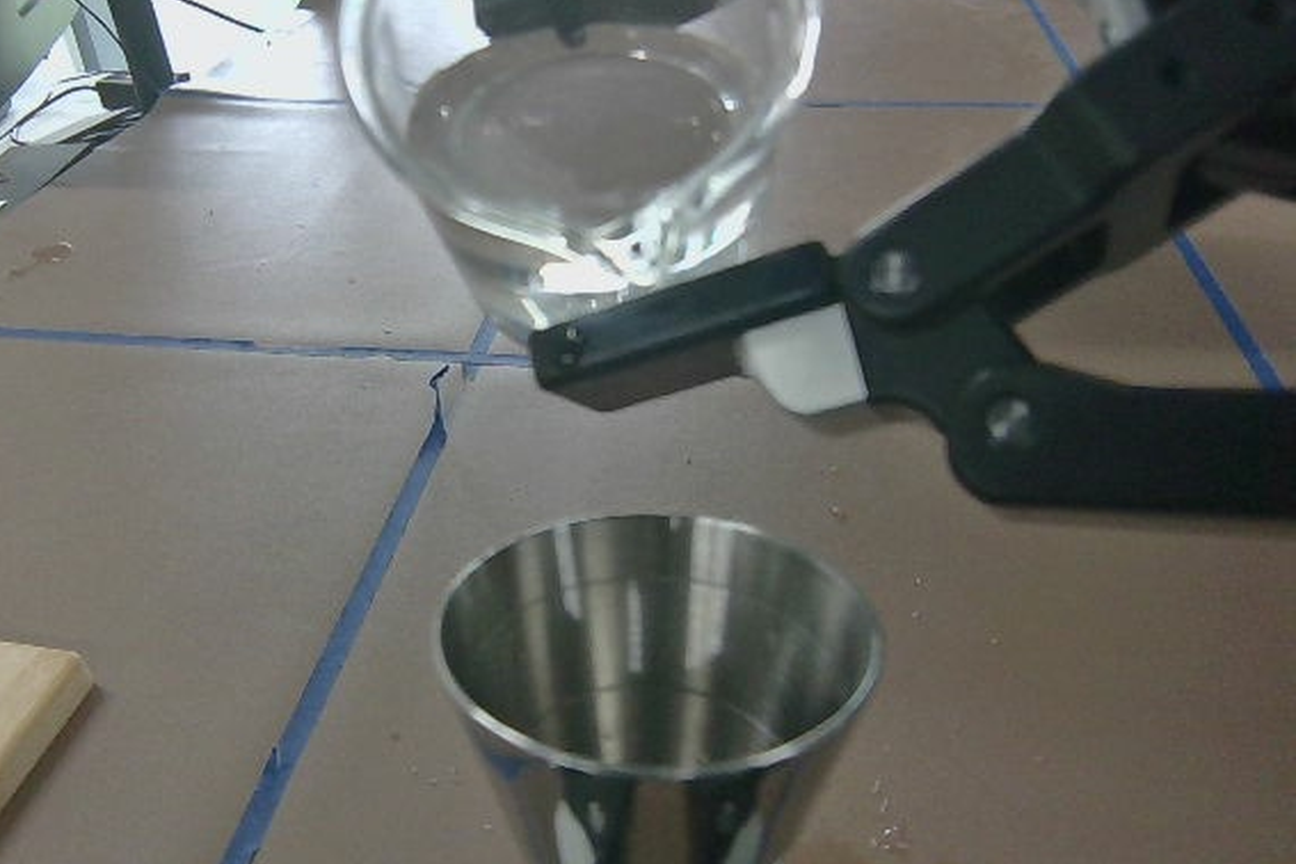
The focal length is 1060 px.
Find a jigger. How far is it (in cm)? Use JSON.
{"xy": [659, 677], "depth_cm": 21.1}
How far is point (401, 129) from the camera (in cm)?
12.1
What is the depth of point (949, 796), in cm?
34.3
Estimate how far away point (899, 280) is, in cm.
11.0
